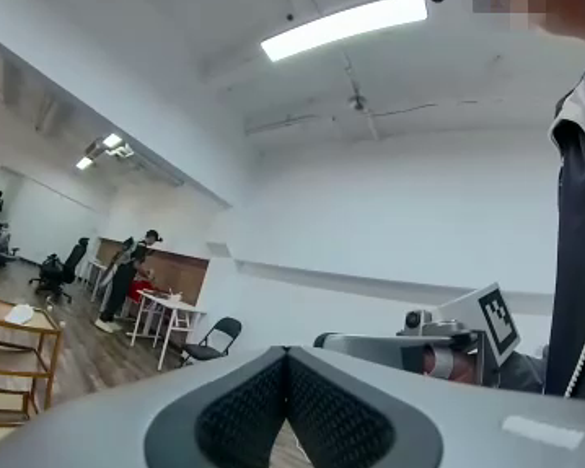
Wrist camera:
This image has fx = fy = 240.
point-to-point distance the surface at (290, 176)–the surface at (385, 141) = 1.21 m
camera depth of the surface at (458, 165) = 2.11 m
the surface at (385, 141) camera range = 2.59 m
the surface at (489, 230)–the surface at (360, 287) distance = 1.26 m
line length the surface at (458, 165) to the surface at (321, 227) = 1.52 m
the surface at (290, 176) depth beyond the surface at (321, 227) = 0.46 m
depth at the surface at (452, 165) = 2.14 m
